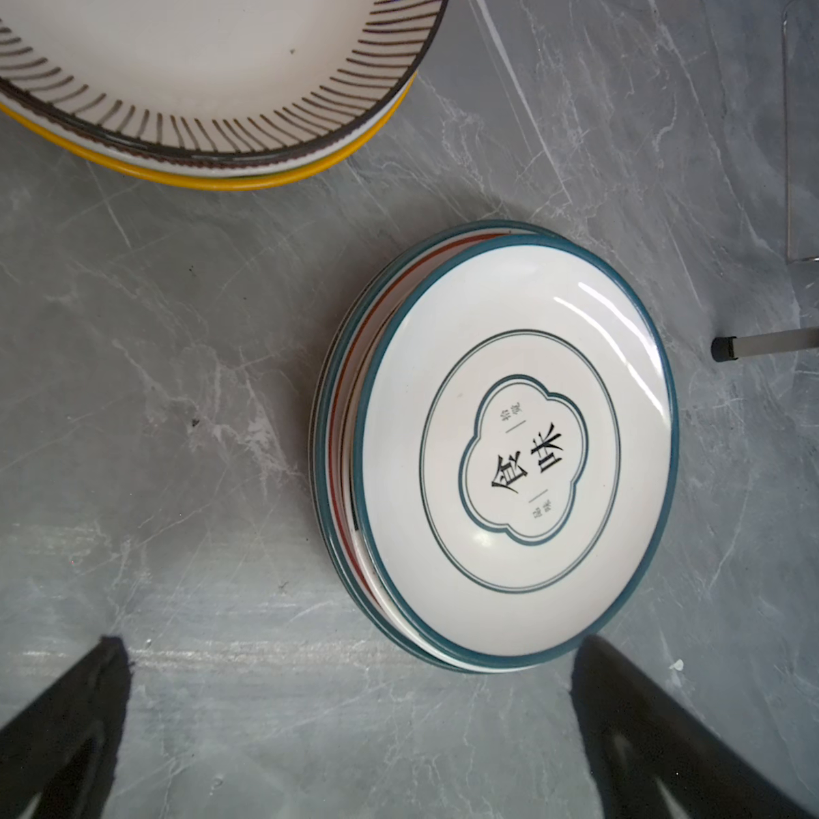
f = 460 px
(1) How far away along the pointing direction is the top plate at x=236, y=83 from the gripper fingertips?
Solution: Approximately 14.4 centimetres
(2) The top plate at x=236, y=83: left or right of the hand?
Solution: Left
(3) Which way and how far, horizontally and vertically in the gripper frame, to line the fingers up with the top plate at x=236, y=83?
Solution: Left: 4.5 centimetres / up: 11.0 centimetres
